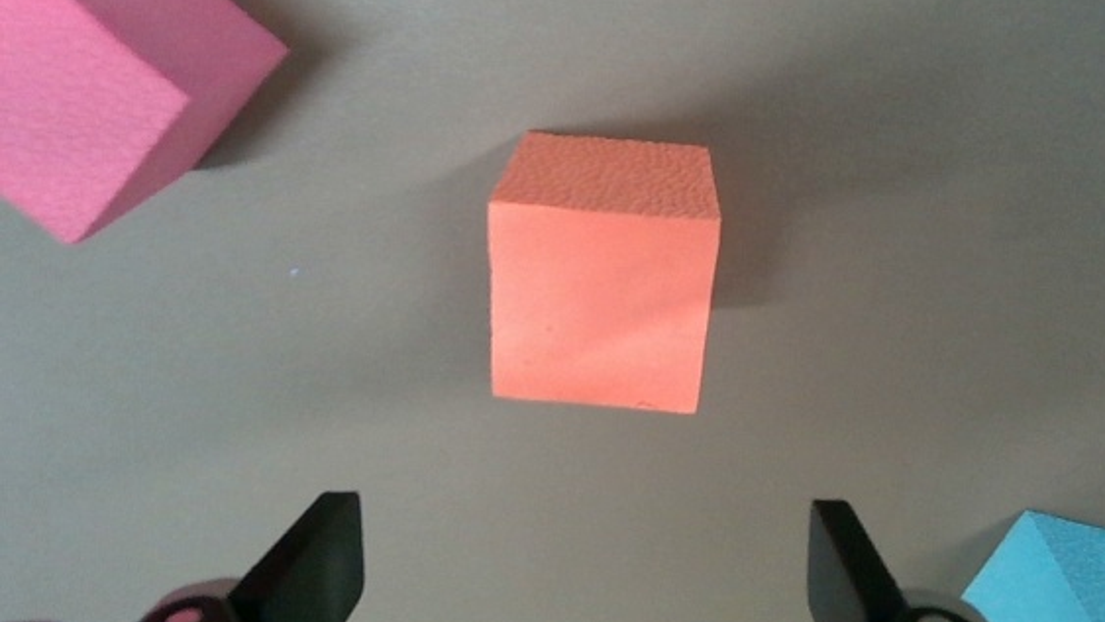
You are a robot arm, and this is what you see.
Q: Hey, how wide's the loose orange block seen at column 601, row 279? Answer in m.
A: 0.060 m
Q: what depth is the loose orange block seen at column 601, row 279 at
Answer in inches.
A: 8.0 in
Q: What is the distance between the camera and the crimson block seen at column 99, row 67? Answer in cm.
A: 18.3 cm
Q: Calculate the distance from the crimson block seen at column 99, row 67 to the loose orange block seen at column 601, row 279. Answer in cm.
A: 13.4 cm
